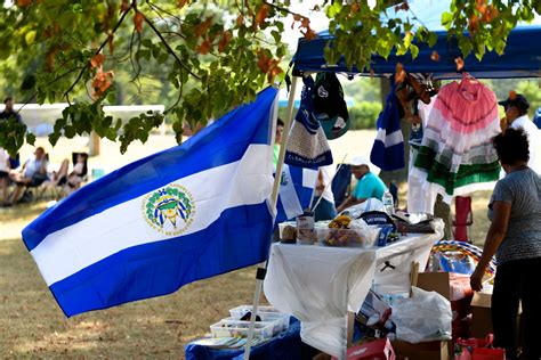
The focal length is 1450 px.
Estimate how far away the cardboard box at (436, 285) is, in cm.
924.8
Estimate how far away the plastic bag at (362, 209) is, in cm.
965.9
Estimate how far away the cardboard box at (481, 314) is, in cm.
941.8
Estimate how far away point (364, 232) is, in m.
8.140
